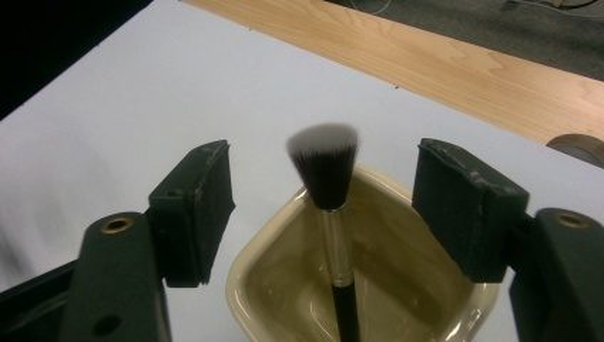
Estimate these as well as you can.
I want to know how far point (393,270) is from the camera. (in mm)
201 millimetres
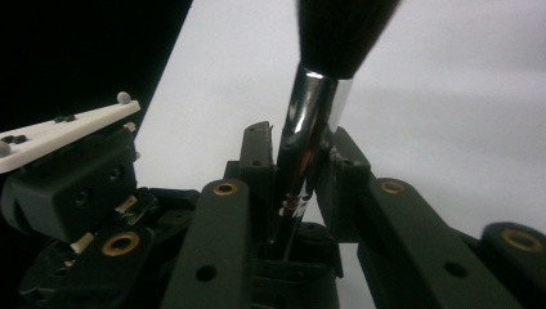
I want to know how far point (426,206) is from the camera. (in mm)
69 millimetres
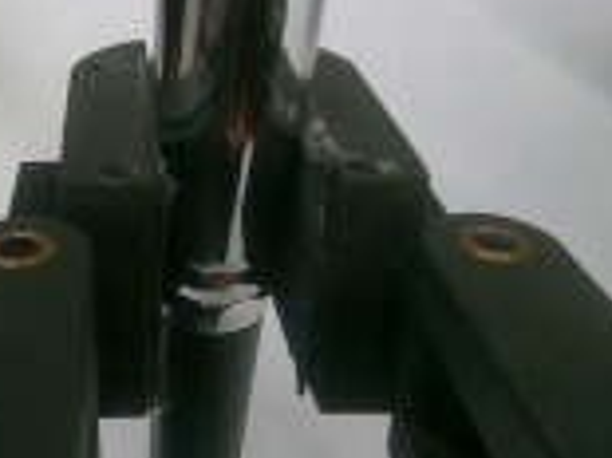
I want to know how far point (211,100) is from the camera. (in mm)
87 millimetres
